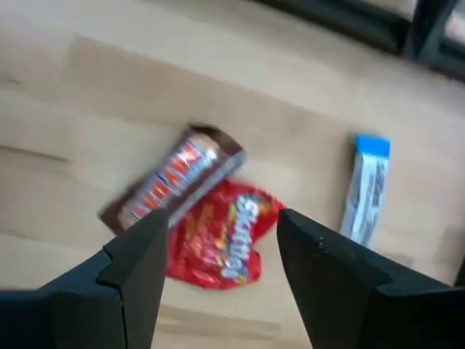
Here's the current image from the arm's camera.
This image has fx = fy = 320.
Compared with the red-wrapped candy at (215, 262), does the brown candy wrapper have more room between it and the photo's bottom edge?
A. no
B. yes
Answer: B
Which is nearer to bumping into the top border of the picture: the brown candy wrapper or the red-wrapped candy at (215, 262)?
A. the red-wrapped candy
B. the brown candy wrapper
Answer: B
